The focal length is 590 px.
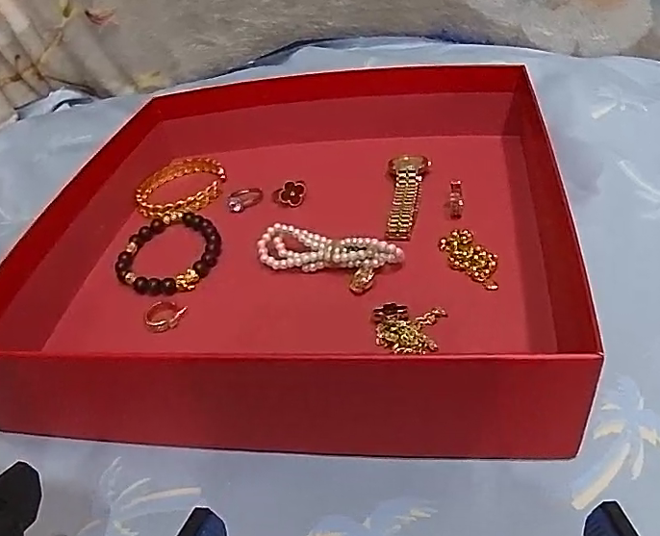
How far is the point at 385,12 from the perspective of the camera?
471 mm

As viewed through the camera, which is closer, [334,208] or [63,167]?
[334,208]

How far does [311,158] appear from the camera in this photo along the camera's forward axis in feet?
1.206

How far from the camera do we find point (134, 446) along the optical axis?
0.210 m

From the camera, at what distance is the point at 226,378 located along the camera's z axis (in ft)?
0.578

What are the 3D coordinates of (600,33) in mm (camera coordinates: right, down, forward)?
(209, -199, 422)

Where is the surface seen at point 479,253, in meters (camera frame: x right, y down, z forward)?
(0.067, -0.007, 0.263)

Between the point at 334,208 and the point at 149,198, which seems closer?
the point at 334,208

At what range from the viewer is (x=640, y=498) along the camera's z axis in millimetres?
159

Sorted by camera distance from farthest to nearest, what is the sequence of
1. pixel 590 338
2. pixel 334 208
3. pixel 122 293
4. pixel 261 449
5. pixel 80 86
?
pixel 80 86, pixel 334 208, pixel 122 293, pixel 261 449, pixel 590 338

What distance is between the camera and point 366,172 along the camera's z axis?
0.342 m

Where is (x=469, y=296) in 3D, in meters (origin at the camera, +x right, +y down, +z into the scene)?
(0.059, 0.012, 0.247)

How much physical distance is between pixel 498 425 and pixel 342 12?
1.357ft

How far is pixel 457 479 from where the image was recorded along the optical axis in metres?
0.179

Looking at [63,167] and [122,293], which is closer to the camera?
[122,293]

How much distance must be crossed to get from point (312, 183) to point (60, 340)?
0.534ft

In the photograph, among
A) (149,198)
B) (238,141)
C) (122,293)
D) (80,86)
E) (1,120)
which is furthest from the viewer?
(80,86)

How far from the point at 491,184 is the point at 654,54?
9.58 inches

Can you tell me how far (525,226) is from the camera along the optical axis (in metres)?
0.279

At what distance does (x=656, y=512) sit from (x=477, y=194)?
0.193m

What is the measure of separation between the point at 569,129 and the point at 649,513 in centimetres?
24.4

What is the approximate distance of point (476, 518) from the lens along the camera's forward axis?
0.166 meters

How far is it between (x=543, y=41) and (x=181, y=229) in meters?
0.327
